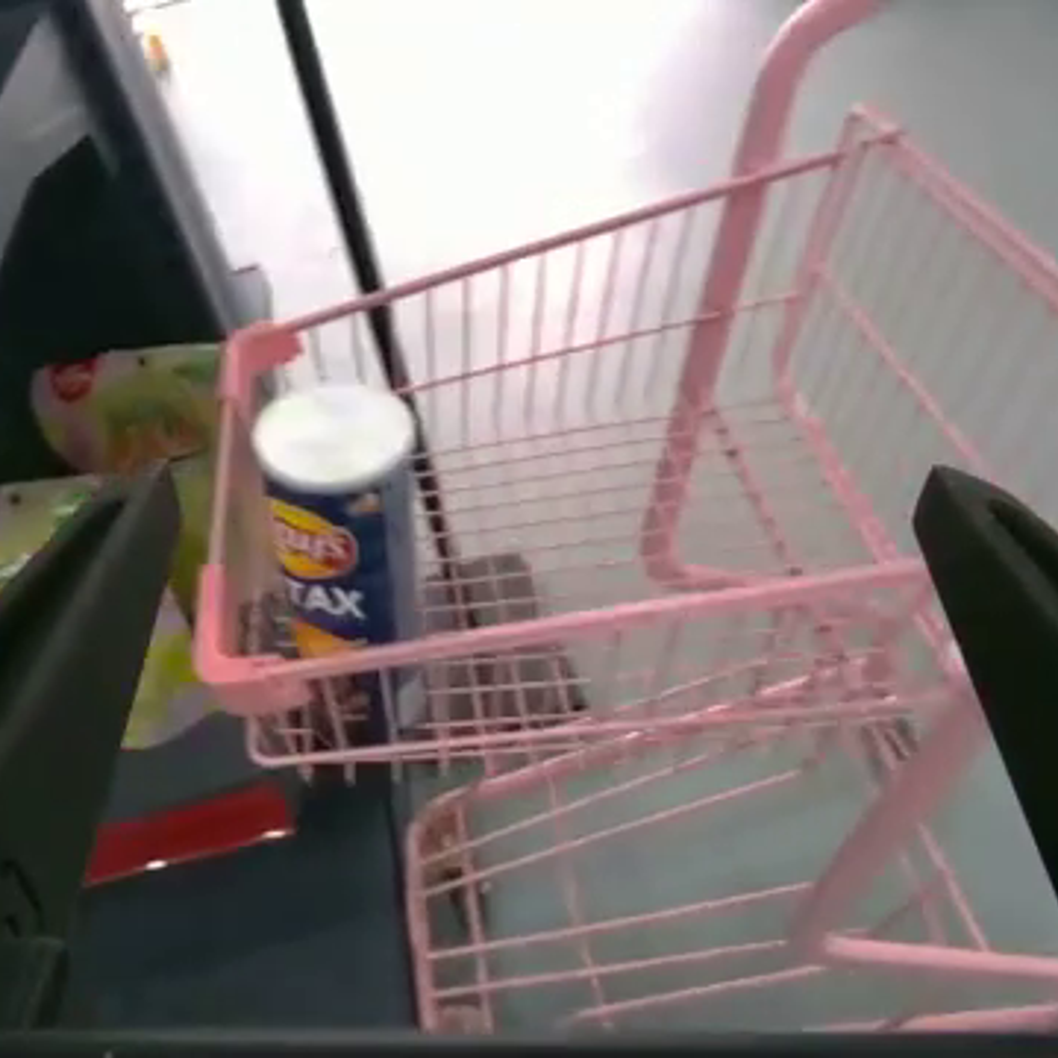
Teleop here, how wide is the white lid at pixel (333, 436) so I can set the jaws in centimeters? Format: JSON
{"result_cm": 6.8}
